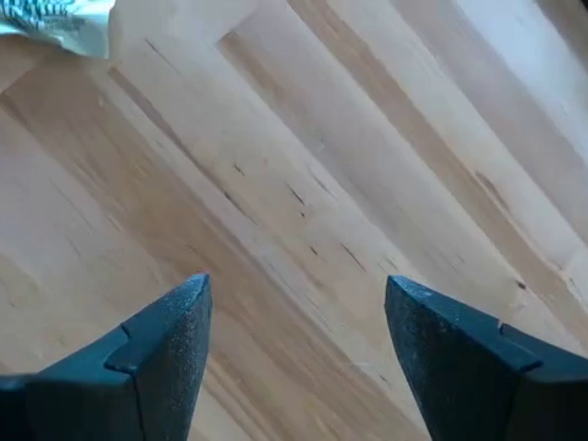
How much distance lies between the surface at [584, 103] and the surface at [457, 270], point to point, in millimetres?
approx. 129 mm
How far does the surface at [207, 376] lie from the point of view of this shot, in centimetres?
approx. 18.9 cm
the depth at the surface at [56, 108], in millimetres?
approx. 170 mm
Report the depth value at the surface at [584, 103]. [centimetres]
approx. 24.7 cm
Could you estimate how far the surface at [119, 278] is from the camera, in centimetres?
approx. 17.7 cm
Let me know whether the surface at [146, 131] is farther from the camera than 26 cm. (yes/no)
no
